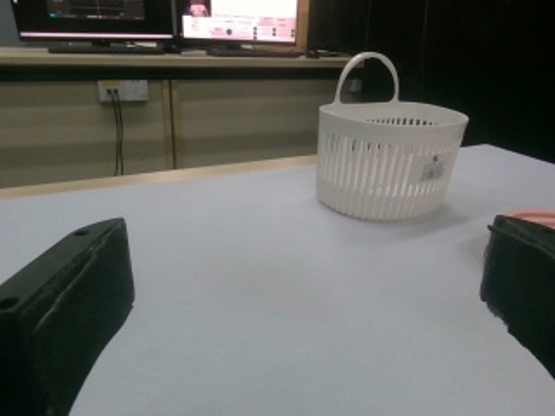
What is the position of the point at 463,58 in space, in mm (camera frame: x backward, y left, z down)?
(-1182, -582, -469)

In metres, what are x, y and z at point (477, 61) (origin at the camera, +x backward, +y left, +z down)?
(-1.135, -0.600, -0.440)

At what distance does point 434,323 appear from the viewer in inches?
10.15

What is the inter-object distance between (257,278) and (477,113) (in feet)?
3.673

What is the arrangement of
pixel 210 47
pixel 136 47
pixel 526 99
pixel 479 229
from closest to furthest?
pixel 479 229
pixel 526 99
pixel 136 47
pixel 210 47

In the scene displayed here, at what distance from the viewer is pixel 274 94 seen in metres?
1.631

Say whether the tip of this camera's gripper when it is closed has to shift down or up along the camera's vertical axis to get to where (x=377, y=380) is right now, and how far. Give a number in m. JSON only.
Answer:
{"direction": "down", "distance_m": 0.090}

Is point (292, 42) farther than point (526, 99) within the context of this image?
Yes

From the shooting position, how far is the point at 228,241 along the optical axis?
33.8cm

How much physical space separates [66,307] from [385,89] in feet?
5.480

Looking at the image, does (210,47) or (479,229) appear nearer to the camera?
(479,229)

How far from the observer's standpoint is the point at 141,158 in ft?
4.835

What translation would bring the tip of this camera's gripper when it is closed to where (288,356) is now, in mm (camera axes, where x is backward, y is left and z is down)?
(-110, 0, 81)

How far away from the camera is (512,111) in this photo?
3.459ft

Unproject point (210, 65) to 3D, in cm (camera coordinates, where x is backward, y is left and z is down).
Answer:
(-140.8, 25.1, -53.8)

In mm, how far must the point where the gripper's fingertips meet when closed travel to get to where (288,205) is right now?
301

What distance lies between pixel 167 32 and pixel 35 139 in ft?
2.457

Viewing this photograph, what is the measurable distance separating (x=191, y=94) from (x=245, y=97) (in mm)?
230

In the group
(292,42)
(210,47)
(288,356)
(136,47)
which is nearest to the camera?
(288,356)

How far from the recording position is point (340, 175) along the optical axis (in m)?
0.387

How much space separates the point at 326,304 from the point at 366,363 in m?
0.055

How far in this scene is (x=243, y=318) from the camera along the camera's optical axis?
251 millimetres

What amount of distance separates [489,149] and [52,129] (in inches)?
52.24

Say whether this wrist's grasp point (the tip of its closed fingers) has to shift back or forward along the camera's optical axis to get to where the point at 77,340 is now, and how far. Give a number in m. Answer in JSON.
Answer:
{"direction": "back", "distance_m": 0.046}

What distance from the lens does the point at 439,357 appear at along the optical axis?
0.753 ft

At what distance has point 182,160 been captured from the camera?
5.170ft

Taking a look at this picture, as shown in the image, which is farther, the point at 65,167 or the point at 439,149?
the point at 65,167
